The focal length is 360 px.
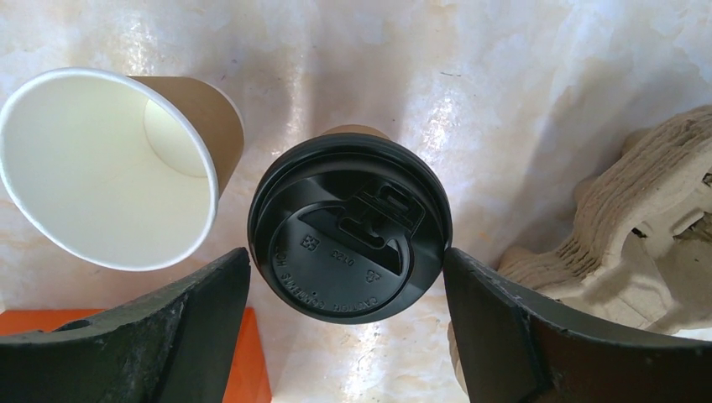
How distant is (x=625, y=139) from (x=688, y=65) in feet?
0.165

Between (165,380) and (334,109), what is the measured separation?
17.8 centimetres

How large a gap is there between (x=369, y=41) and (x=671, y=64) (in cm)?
18.0

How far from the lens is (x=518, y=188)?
247 mm

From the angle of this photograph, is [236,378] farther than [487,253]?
No

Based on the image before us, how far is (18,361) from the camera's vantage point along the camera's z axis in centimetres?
4.6

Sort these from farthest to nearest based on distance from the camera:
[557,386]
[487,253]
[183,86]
[487,253] > [183,86] > [557,386]

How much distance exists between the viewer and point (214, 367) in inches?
4.25

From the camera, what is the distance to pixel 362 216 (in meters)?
0.132

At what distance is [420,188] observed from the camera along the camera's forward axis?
13.6 cm

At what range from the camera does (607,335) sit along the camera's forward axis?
0.065 metres

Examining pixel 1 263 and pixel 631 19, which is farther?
pixel 1 263

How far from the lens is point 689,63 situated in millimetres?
212

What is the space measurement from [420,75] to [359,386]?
0.900 feet

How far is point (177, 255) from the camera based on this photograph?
16.1 centimetres

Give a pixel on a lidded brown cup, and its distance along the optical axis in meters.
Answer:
(349, 227), 0.134 meters

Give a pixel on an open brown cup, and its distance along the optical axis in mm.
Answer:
(109,168), 194 mm

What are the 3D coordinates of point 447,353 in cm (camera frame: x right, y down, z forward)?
(7.9, 13.1, 31.5)

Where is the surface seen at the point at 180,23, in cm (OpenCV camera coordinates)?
(-10.1, -10.3, 20.5)
